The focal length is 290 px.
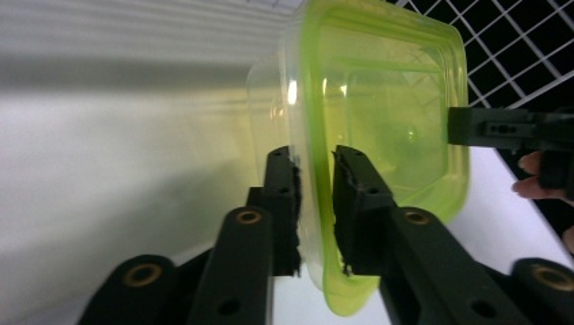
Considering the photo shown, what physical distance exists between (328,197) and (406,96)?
122 millimetres

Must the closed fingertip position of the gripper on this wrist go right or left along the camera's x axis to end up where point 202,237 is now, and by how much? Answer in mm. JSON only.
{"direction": "left", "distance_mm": 45}

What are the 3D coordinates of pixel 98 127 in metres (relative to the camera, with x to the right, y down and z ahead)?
(-0.075, -0.014, 0.117)

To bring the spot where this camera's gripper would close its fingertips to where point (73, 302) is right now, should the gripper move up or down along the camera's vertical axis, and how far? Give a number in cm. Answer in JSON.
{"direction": "down", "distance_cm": 3.7}

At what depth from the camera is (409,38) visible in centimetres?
17.4

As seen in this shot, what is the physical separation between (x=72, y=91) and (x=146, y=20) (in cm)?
6.1

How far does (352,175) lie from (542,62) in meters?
0.258

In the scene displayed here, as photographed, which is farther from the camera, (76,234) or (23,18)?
(23,18)

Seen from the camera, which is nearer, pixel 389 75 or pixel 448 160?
pixel 389 75

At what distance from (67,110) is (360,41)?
141 mm

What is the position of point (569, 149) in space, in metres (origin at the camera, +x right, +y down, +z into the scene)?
(0.160, -0.008, 0.166)

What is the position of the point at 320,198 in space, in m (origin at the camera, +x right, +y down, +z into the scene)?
(0.011, 0.011, 0.095)

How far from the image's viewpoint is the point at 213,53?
172 mm

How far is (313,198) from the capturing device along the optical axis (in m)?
0.095

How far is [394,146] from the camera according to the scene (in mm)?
190

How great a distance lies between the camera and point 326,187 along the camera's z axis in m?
0.096

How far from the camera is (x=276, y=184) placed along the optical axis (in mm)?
84

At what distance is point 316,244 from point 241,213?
3.3 centimetres

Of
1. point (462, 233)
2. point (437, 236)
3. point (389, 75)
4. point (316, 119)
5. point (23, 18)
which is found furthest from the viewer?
point (462, 233)

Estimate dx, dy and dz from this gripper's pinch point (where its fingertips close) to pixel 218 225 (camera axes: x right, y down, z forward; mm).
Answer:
(-40, 20, 15)

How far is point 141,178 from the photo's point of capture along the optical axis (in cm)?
11.8

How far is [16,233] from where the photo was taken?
3.52 inches

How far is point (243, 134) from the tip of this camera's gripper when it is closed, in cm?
5.9

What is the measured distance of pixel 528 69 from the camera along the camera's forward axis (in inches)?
9.71

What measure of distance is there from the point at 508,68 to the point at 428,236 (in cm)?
26.9

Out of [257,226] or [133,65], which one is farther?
[133,65]

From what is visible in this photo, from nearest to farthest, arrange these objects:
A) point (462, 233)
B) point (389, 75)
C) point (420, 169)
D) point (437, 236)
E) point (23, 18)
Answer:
point (437, 236)
point (23, 18)
point (389, 75)
point (420, 169)
point (462, 233)
